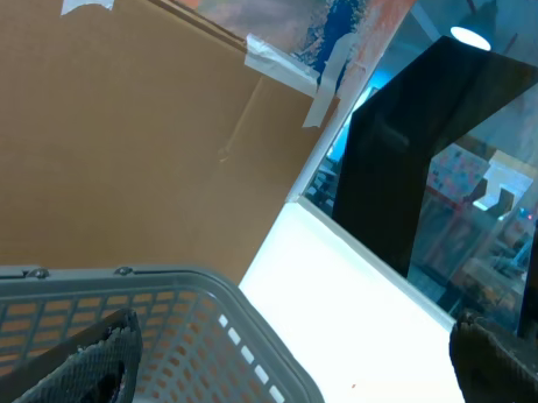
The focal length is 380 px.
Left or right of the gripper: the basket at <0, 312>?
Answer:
left
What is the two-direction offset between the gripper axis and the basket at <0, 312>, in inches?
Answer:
left 12.2 in, down 8.3 in
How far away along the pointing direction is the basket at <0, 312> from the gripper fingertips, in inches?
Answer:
9.1 in
